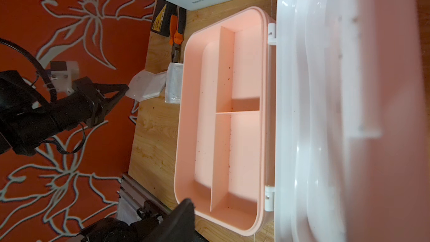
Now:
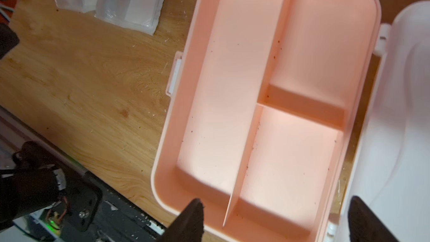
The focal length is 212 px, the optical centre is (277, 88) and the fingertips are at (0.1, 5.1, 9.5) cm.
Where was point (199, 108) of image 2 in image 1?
[200, 133]
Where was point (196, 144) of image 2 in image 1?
[201, 159]
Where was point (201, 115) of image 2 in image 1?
[201, 138]
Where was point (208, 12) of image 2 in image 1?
[194, 68]
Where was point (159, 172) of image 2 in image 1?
[178, 183]
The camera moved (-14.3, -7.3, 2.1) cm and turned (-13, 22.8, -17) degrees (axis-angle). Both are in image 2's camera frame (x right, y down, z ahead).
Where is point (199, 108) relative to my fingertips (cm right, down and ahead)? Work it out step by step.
In image 1: (200, 133)
Lens distortion: small
Corrected for the turn = (200, 133) rotated by (13, -22.8, 17) degrees = (78, 44)
Disparity in x = 78 − 199 = -121 px
Pixels from centre = 78 − 277 = -199 px
Depth = (focal length × move right − pixels from centre × move ahead) ÷ disparity = (212 × (-14.3) − (-199) × 2.1) ÷ (-121) = (-3031.6 − (-417.9)) ÷ (-121) = -2613.7 ÷ (-121) = 21.6 cm
Right of the camera ≈ -7.9 cm
Down from the camera ≈ 1.8 cm
Offset = (right, down, depth) − fingertips = (-7.9, 1.8, 21.6) − (0.1, 5.1, 9.5) = (-8.0, -3.3, 12.1) cm
Would the fingertips close on that exact spot? no
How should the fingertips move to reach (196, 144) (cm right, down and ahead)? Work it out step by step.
In image 1: (201, 159)
Lens distortion: small
Corrected for the turn = (201, 159) rotated by (13, -22.8, 17) degrees = (74, 76)
Disparity in x = 74 − 196 = -122 px
Pixels from centre = 74 − 277 = -203 px
Depth = (focal length × move right − pixels from centre × move ahead) ÷ disparity = (212 × (-14.3) − (-203) × 2.1) ÷ (-122) = (-3031.6 − (-426.3)) ÷ (-122) = -2605.3 ÷ (-122) = 21.4 cm
Right of the camera ≈ -8.1 cm
Down from the camera ≈ 5.3 cm
Offset = (right, down, depth) − fingertips = (-8.1, 5.3, 21.4) − (0.1, 5.1, 9.5) = (-8.2, 0.2, 11.9) cm
Would the fingertips close on that exact spot? no
